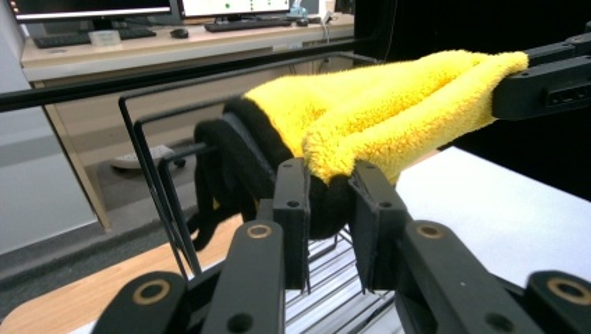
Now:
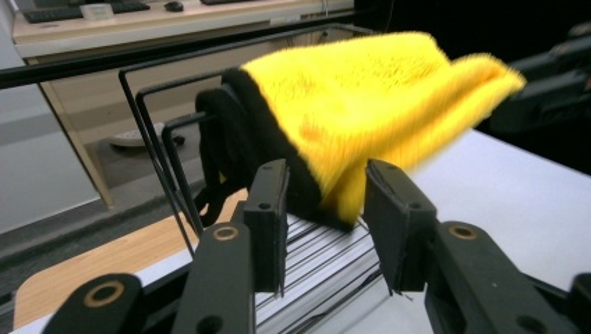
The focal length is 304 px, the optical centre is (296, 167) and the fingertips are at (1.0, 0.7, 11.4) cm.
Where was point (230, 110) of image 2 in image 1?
[232, 143]
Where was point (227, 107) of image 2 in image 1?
[229, 140]
